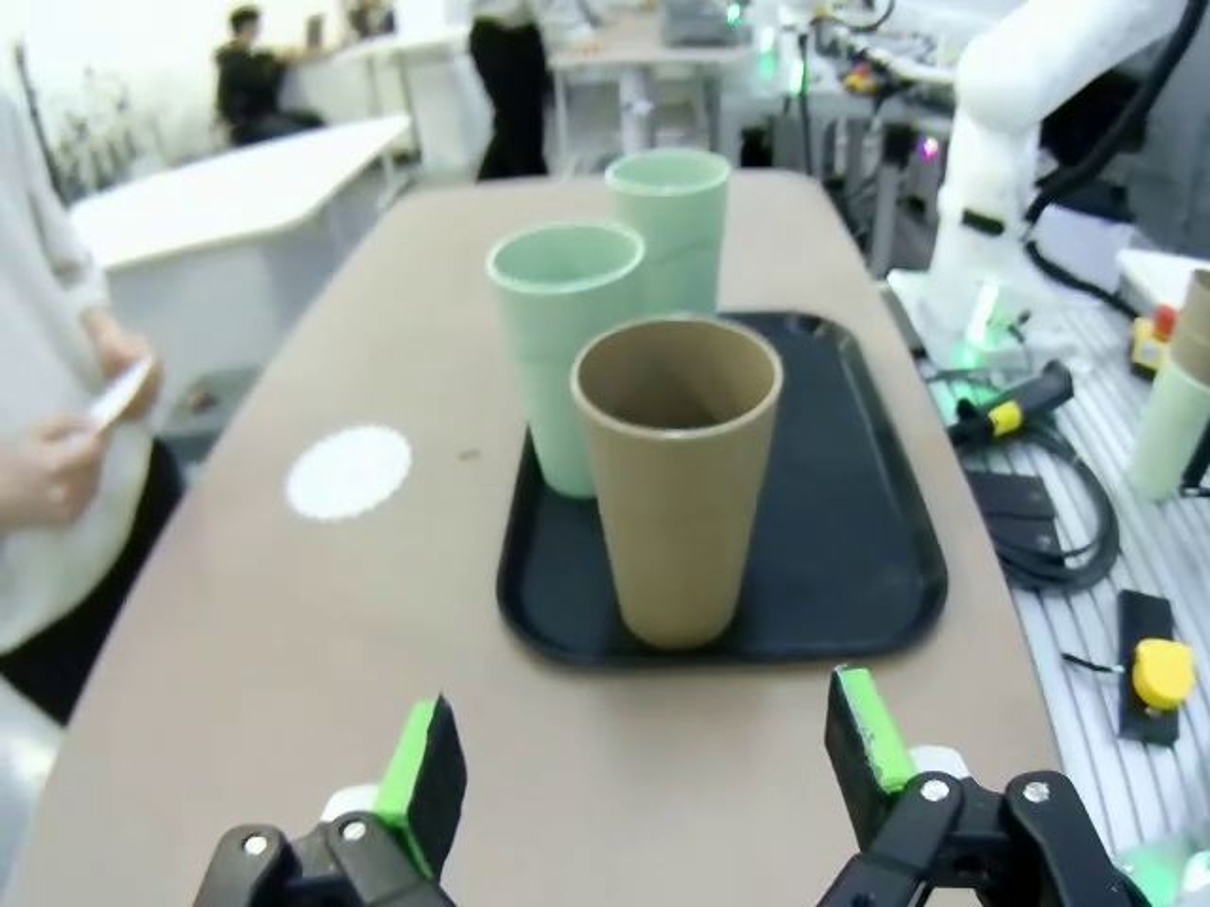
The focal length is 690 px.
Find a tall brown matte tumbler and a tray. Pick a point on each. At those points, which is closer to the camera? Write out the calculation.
Tall brown matte tumbler: pixel (674, 395), depth ≈ 32.5 cm
Tray: pixel (846, 577), depth ≈ 38.8 cm
Comparison: 32.5 < 38.8
Closer to the camera: tall brown matte tumbler
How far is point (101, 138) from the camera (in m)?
3.50
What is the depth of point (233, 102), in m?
3.09
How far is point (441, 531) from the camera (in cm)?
44.6
